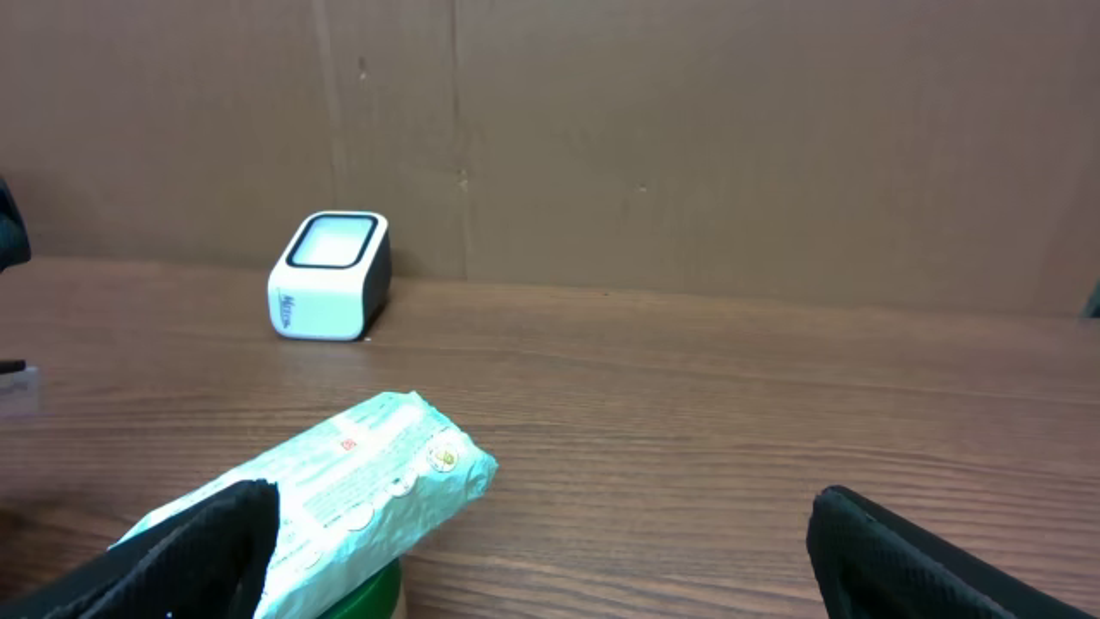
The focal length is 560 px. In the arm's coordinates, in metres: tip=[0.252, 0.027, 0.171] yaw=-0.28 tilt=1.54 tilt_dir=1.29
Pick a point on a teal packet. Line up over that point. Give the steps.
Teal packet: pixel (384, 470)
Spot straight below the gripper: below the image
Offset right in the image ≈ -0.059 m
Offset up in the image ≈ 0.087 m
Image right, in the arm's axes = (cos(yaw), sin(yaw)) = (cos(-0.28), sin(-0.28)) = (0.961, -0.276)
Image up, in the arm's axes = (-sin(yaw), cos(yaw)) = (0.276, 0.961)
Move = offset right × image right + offset up × image up = -0.059 × (0.961, -0.276) + 0.087 × (0.276, 0.961) = (-0.033, 0.100) m
New position = tip + move = (0.252, 0.027) + (-0.033, 0.100) = (0.219, 0.127) m
Length of the move = √((-0.033)² + 0.100²) = 0.105 m
Already lined up (within 0.02 m)? 0.105 ≥ 0.02, so no
